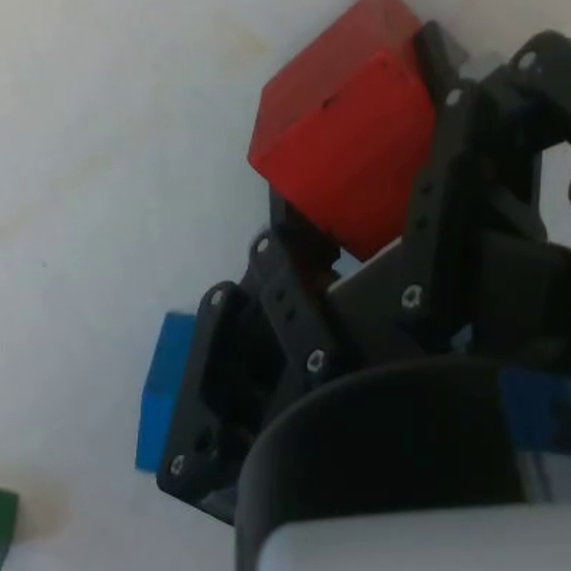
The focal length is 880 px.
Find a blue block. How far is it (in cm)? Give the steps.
Location: (171, 354)
Edge pixels: (140, 468), (181, 314)
Apparent span = √((181 - 140)² + (468 - 314)²) = 159 px
True span ≈ 6.6 cm
Distance = focal length × true span / apparent span = 880 × 6.6 / 159 = 36.5 cm
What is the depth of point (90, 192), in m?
0.350
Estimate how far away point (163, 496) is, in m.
0.458
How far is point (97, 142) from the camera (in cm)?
33.6
